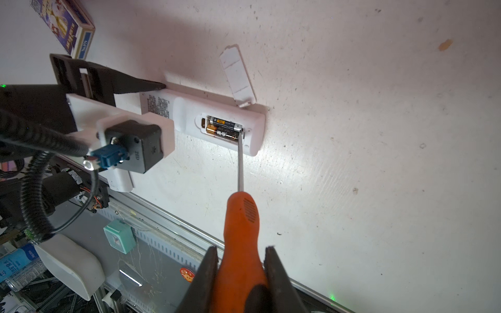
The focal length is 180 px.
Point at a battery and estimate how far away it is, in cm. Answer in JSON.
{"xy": [218, 122], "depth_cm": 21.3}
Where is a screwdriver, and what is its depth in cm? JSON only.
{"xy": [240, 294], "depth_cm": 6.3}
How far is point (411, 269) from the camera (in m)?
0.21
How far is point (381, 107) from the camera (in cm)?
16.3
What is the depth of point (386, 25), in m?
0.14
